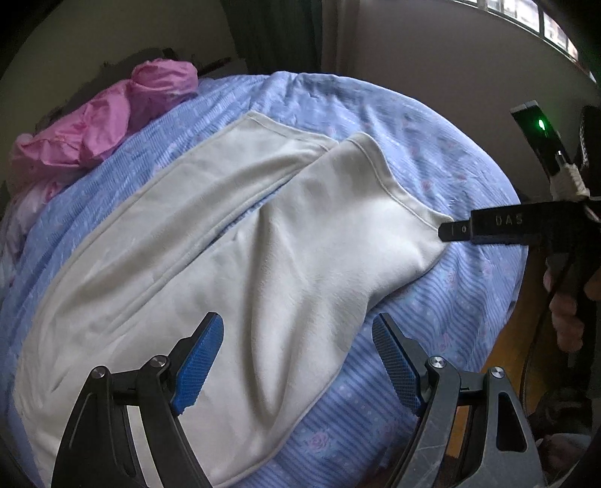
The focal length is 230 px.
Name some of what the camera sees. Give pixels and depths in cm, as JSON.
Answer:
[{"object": "blue striped bedspread", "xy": [432, 158], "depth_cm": 27.7}, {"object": "cream pants", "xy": [233, 240], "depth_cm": 22.7}]

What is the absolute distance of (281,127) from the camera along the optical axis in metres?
0.362

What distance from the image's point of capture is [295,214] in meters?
0.237

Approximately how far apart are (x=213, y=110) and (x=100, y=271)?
1.435 ft

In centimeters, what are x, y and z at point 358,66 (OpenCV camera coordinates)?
(34.7, -109.0, 95.9)

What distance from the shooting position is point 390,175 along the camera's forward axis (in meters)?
0.252

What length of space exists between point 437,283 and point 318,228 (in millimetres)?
138

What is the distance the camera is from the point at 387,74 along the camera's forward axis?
2.926 feet

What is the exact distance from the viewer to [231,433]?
0.159 metres

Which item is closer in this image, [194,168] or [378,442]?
[378,442]

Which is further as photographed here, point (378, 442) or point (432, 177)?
point (432, 177)

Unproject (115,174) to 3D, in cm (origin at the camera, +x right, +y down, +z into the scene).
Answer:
(-43.2, -19.1, 39.2)

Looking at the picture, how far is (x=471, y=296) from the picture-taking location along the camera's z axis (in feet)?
0.641

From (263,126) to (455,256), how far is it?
0.370 meters

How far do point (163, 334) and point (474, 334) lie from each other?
0.327 meters

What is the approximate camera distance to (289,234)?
23.1 centimetres

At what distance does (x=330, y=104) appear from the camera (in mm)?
383

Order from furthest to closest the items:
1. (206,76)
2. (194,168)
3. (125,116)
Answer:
1. (206,76)
2. (125,116)
3. (194,168)
